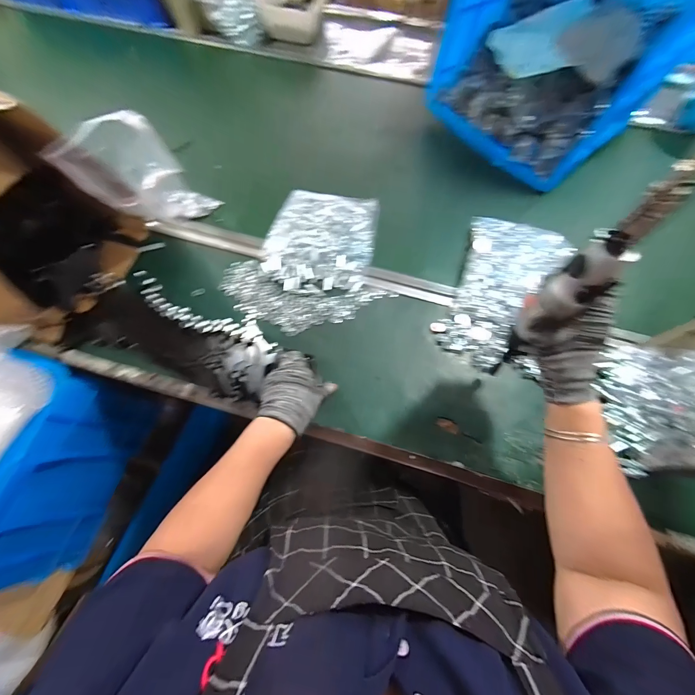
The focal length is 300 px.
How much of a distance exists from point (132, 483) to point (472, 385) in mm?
894

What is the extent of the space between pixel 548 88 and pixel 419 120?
276 mm

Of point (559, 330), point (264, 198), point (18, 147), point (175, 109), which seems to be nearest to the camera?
point (559, 330)

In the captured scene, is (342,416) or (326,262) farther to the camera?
(326,262)

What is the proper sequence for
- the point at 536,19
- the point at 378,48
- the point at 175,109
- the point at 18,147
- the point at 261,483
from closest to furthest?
the point at 261,483 → the point at 18,147 → the point at 536,19 → the point at 378,48 → the point at 175,109

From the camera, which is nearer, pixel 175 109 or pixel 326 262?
pixel 326 262

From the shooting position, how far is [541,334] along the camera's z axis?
12.83 inches

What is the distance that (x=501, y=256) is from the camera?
0.549 meters

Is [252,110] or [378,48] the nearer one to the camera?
[378,48]

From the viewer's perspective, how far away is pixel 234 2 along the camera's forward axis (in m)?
0.822

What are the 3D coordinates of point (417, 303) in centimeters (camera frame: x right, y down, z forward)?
(14.7, -9.2, 63.1)

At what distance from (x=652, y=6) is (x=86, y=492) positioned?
1368mm

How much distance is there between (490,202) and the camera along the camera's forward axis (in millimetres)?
675

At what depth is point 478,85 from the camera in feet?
2.178

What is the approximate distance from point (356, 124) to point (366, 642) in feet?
3.330

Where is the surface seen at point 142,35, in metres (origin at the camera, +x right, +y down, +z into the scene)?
(-0.648, -0.985, 0.944)

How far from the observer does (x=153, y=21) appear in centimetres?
90.5

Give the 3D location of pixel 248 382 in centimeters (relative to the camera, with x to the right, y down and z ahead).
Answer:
(-15.8, 5.6, 47.7)

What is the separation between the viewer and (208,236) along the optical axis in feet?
1.979

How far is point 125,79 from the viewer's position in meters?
1.013

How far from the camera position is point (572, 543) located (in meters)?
0.309

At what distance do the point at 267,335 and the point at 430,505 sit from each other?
43.1cm

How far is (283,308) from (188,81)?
110.9 cm
